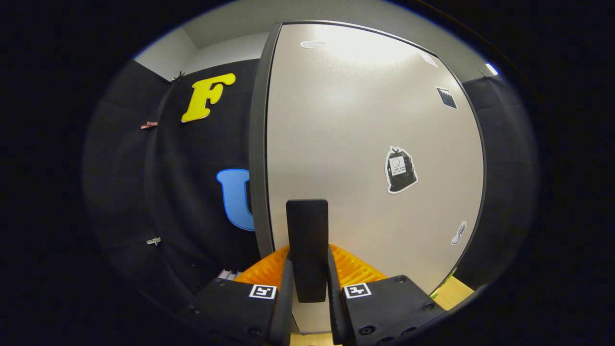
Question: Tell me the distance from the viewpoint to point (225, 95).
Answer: 53 cm from the camera.

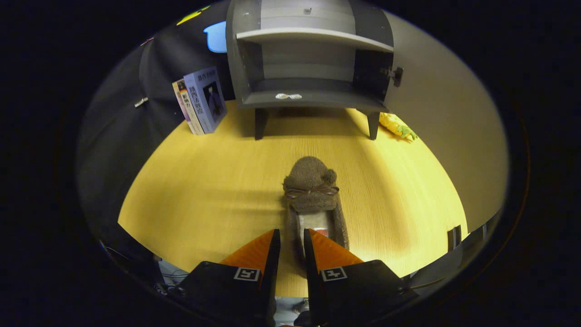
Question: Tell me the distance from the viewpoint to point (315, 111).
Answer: 47 cm from the camera.

